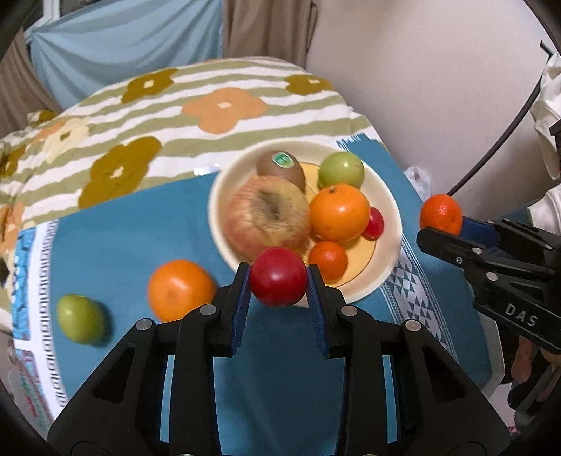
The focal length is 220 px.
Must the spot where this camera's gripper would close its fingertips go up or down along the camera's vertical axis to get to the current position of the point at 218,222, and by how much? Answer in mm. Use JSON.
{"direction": "up", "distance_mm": 28}

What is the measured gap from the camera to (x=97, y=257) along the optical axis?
17.8cm

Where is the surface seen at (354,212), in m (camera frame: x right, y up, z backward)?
(0.066, 0.003, -0.181)

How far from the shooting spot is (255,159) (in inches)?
9.56

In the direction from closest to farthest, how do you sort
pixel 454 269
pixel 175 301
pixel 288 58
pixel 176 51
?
pixel 175 301 → pixel 454 269 → pixel 176 51 → pixel 288 58

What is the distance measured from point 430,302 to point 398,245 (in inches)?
3.70

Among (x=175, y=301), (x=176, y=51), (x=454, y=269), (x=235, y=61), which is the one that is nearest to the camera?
(x=175, y=301)

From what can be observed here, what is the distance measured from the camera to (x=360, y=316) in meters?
0.069

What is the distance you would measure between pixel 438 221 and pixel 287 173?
148mm

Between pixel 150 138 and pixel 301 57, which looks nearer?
pixel 150 138

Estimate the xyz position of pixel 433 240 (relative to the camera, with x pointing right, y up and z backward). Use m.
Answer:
(0.102, -0.017, -0.115)

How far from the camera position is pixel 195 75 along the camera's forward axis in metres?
0.756

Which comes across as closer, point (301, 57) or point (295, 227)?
point (295, 227)

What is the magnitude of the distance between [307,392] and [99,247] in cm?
26.7

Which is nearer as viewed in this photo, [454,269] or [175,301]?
[175,301]

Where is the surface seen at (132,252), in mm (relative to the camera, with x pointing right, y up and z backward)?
(-158, -40, -191)

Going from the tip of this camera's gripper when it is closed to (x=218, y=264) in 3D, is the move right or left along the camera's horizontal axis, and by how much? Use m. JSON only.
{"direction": "left", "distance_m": 0.057}

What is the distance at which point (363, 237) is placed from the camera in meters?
0.225

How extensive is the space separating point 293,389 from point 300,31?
1494mm

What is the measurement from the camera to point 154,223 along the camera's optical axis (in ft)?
0.701

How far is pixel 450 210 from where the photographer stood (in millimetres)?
117

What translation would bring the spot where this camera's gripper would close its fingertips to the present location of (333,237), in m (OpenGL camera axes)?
(0.048, 0.015, -0.053)

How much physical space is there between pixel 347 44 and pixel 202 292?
116.3 cm

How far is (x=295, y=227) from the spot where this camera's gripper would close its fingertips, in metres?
0.042

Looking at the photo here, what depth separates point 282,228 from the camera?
15.7 centimetres

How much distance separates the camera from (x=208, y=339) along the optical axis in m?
0.063

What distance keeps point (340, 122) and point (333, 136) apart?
8.0cm
